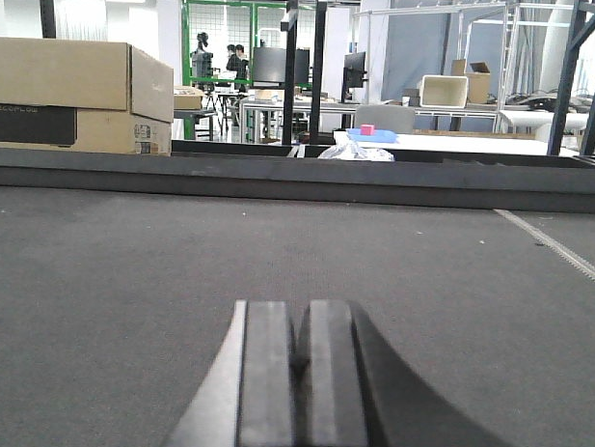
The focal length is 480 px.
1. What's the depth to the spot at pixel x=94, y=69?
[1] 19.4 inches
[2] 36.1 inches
[2]
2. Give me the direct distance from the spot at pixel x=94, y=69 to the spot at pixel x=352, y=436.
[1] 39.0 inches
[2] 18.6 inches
[1]
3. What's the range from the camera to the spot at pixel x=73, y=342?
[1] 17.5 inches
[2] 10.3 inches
[1]
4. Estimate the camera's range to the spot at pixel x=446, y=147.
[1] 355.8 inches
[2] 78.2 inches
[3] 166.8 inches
[2]
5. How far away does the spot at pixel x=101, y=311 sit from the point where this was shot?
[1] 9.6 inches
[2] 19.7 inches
[2]
